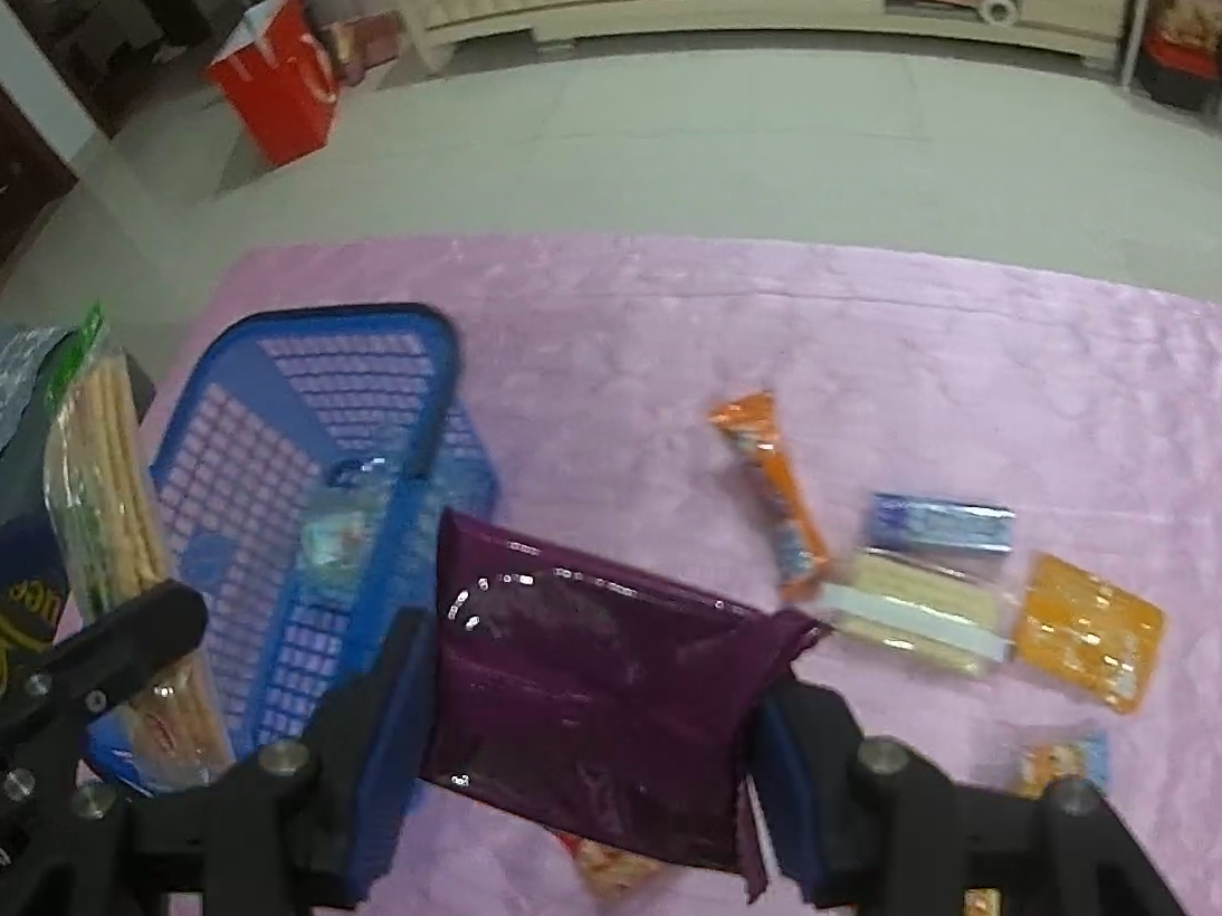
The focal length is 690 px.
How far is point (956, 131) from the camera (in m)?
1.049
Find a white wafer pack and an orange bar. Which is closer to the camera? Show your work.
White wafer pack: pixel (915, 618), depth ≈ 30.7 cm
Orange bar: pixel (770, 495), depth ≈ 34.3 cm
Compare the depths: 30.7 < 34.3
Answer: white wafer pack
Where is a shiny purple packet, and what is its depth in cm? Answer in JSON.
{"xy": [602, 696], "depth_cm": 10.1}
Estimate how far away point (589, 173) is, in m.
1.210
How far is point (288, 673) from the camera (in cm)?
38.6
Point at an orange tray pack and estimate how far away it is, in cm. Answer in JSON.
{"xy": [1088, 635], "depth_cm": 27.4}
